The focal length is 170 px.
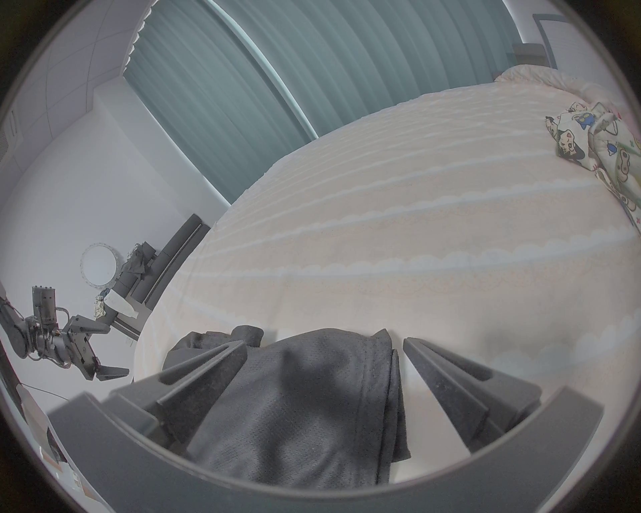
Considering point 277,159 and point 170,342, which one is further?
point 277,159

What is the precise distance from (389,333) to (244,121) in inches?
72.34

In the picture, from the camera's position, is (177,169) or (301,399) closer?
(301,399)

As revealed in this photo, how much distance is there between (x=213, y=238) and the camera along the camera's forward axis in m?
0.61

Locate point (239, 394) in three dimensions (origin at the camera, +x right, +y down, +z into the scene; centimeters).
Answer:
(-6.1, 10.4, 10.3)

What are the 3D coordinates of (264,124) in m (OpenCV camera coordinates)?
(-0.479, -1.145, 1.232)

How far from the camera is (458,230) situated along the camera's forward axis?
124 millimetres

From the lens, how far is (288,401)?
85 millimetres

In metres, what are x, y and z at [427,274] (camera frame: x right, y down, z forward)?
(0.082, 0.013, 0.119)

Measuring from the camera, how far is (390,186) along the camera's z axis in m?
0.22

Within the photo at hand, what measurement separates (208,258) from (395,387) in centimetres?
55.0

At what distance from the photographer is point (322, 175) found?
391 millimetres

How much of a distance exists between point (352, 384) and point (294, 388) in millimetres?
37

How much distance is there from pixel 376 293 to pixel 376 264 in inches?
1.15

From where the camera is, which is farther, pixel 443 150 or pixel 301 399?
pixel 443 150

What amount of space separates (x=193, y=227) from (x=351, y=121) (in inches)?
78.37

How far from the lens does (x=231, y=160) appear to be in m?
1.60

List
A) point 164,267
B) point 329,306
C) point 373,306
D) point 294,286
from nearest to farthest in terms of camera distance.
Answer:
point 373,306
point 329,306
point 294,286
point 164,267

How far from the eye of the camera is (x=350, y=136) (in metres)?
0.55

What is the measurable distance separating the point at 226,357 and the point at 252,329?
8.6 cm

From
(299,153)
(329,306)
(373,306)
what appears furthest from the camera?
(299,153)

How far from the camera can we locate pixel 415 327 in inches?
3.96

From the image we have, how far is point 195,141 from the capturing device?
4.765 ft
